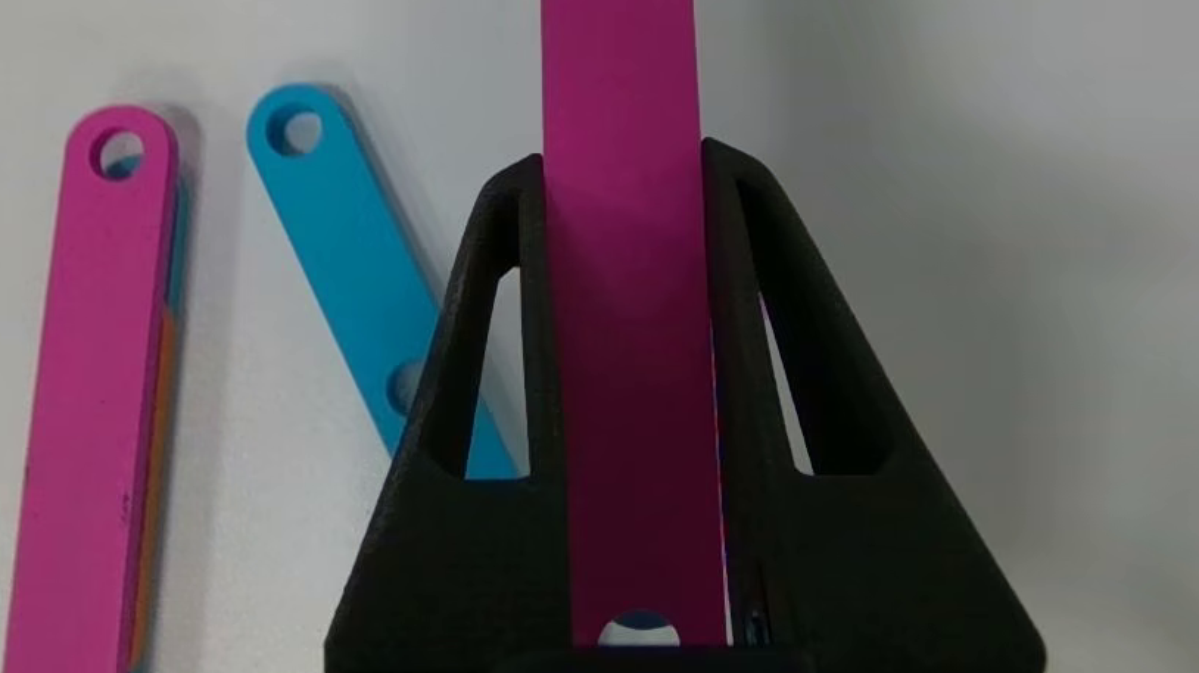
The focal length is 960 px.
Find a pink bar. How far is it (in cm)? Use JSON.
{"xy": [631, 170], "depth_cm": 12.5}
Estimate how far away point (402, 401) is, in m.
0.164
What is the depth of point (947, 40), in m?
0.170
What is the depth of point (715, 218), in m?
0.118
